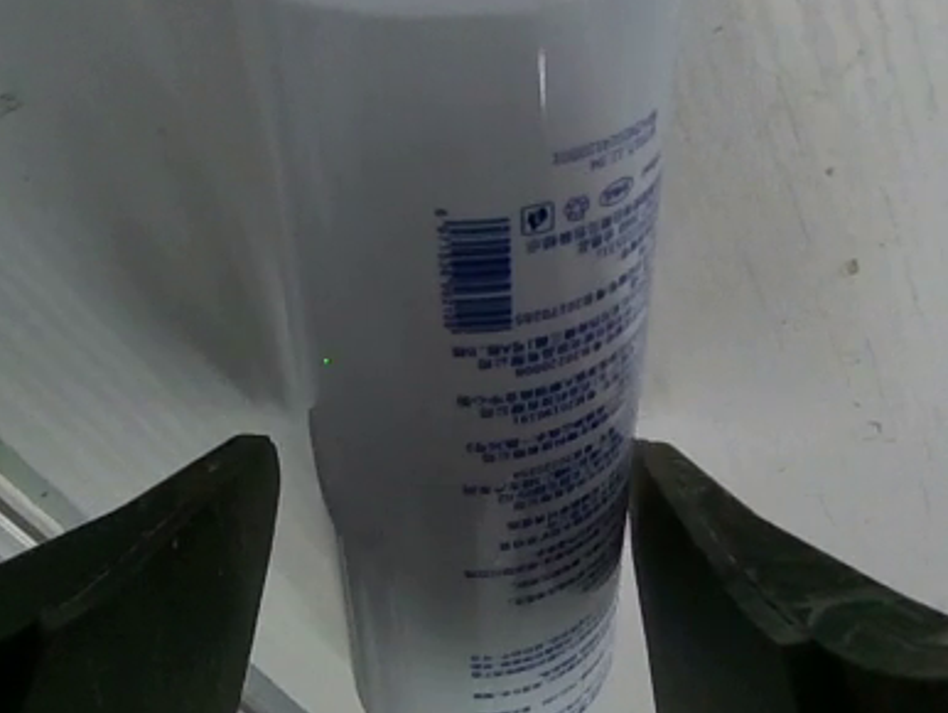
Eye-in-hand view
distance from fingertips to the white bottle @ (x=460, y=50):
7.6 centimeters
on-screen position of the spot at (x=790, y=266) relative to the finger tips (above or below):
above
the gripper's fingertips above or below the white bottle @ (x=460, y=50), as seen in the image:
below
